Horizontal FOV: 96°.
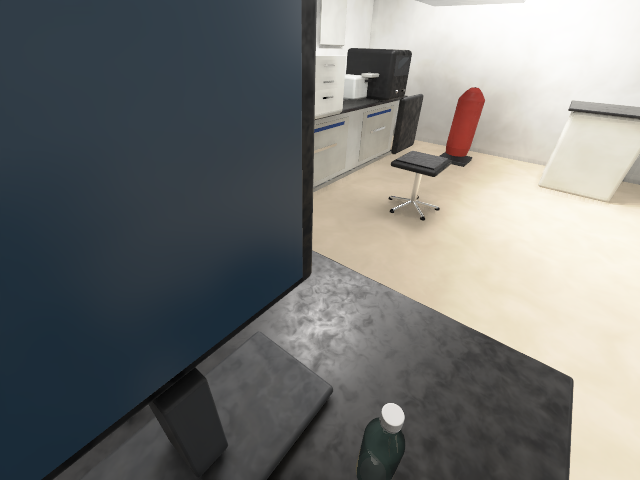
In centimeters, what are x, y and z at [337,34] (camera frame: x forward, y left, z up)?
(464.9, -28.0, 329.1)

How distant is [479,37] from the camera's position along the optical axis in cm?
448.1

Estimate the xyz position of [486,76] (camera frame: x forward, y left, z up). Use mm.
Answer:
(4630, -2656, 2608)

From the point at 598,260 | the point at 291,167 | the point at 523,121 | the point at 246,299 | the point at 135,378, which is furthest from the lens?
the point at 523,121

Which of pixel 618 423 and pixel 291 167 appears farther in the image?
pixel 618 423

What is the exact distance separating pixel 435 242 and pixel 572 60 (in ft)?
12.045

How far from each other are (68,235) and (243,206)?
0.501ft

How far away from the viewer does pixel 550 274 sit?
2.363m

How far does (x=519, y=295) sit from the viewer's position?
2147mm

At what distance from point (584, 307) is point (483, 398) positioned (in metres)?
2.129

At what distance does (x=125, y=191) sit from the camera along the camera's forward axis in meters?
0.221

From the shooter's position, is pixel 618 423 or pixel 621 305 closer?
pixel 618 423

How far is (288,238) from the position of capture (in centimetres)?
40.9

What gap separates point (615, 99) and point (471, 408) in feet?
17.715

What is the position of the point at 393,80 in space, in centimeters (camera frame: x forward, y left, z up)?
(369.3, -93.5, 202.9)

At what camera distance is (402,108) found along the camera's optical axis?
267.0cm

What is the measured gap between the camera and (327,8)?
14.069ft

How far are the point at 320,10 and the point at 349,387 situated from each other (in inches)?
205.31

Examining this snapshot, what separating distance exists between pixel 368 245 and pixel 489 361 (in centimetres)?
196.8

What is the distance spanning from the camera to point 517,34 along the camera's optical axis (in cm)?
420.6

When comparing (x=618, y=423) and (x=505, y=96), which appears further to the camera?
(x=505, y=96)

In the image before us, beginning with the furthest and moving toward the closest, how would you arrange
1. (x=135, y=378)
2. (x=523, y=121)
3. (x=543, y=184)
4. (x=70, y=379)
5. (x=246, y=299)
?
1. (x=523, y=121)
2. (x=543, y=184)
3. (x=246, y=299)
4. (x=135, y=378)
5. (x=70, y=379)

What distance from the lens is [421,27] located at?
4.890 meters
